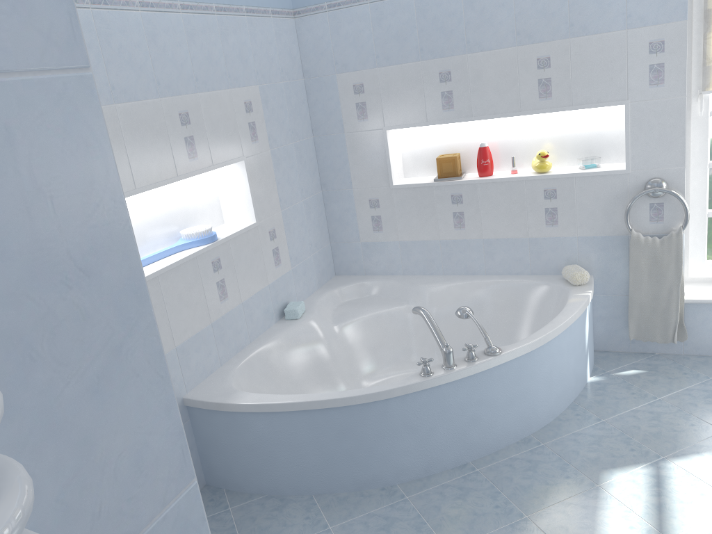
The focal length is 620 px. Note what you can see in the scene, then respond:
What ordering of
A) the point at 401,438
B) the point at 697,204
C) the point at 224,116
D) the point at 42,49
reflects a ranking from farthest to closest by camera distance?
the point at 697,204 → the point at 224,116 → the point at 401,438 → the point at 42,49

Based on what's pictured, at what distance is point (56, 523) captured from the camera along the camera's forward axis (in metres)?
0.40

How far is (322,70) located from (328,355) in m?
1.62

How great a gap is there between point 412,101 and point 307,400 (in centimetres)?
180

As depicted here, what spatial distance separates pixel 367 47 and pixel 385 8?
0.73 feet

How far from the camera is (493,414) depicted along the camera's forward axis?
2.64m

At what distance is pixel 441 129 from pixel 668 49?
1.22 m

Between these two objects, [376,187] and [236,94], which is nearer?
[236,94]

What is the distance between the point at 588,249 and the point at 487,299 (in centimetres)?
60

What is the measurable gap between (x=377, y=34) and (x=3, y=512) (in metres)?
3.42

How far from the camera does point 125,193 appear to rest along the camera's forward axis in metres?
2.34

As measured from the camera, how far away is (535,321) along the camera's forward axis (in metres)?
3.34

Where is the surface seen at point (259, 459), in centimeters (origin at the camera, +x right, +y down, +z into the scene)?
(-40, 81, 258)

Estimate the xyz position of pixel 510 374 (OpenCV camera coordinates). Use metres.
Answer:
(0.66, 0.46, 2.64)

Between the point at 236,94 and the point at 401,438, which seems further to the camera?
the point at 236,94

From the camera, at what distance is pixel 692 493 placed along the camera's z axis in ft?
7.50

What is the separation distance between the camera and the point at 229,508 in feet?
8.47

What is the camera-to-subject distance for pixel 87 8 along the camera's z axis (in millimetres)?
2190

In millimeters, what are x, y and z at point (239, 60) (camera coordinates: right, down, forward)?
(-571, -1014, 3022)

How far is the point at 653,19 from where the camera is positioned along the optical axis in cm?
283

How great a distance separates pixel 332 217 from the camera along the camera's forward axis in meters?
3.83

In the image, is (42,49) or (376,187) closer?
(42,49)

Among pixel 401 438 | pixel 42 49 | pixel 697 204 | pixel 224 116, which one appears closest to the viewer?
pixel 42 49
